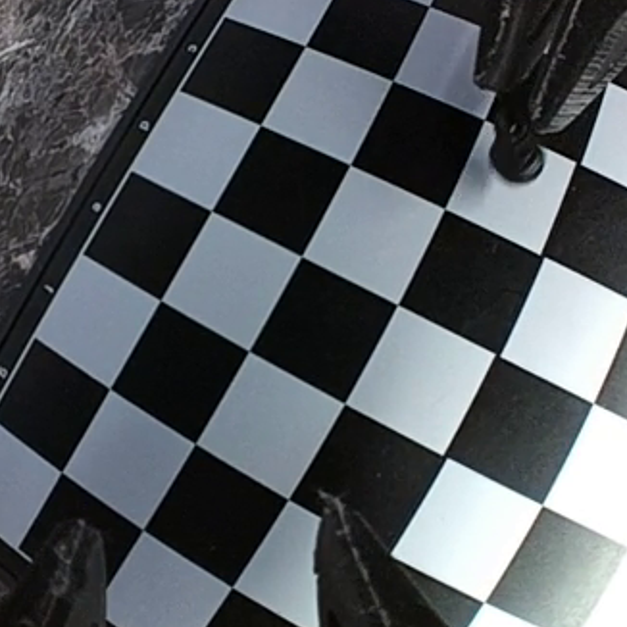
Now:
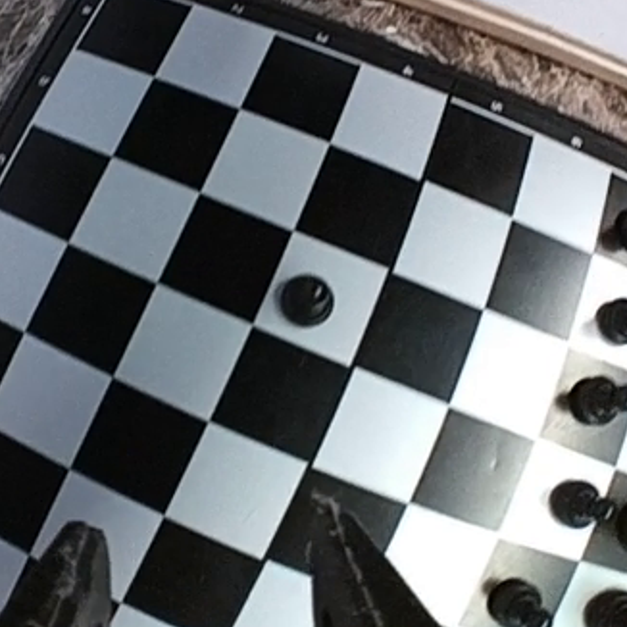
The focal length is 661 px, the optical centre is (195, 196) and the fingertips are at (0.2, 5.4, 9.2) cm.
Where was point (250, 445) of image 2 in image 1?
[439, 332]
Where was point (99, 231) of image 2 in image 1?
[291, 115]
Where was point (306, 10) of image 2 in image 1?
out of view
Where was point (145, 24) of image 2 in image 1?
out of view
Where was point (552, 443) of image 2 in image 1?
out of view
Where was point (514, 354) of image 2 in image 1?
out of view
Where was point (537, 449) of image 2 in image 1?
out of view
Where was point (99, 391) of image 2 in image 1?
[286, 271]
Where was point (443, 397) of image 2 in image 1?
out of view
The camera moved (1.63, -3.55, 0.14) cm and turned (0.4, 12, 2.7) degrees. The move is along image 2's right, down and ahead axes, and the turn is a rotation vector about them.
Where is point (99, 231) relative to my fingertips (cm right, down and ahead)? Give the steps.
In image 1: (291, 115)
Lens distortion: small
With the camera's turn undone = (291, 115) rotated by (-0.4, -12, -2.7) degrees = (148, 119)
Parallax in y = 119 - 231 = -112 px
Pixels from centre = 119 - 196 = -77 px
Depth = (focal length * move down - pixels from centre * move ahead) / parallax = (661 * (-3.55) - (-77) * 0.14) / (-112) = (-2346.55 - (-10.78)) / (-112) = -2335.77 / (-112) = 20.9 cm
Right of the camera = (x - centre x) * depth / focal length = (99 - 195) * 20.9 / 661 = -3.0 cm
Down from the camera = (y - centre y) * depth / focal length = (231 - 196) * 20.9 / 661 = 1.1 cm
From the fingertips = (right, down, depth) - fingertips = (-3.0, 1.1, 20.9) - (0.2, 5.4, 9.2) = (-3.2, -4.3, 11.7) cm
Between the fingers? no
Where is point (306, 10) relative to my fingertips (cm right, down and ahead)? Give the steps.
In image 1: out of view, so can't triangulate
Estimated depth: about 22.7 cm
Right of the camera: about 4.0 cm
Down from the camera: about -6.6 cm
From the fingertips = (right, down, depth) - fingertips = (4.0, -6.6, 22.7) - (0.2, 5.4, 9.2) = (3.8, -12.0, 13.5) cm
Between the fingers? no
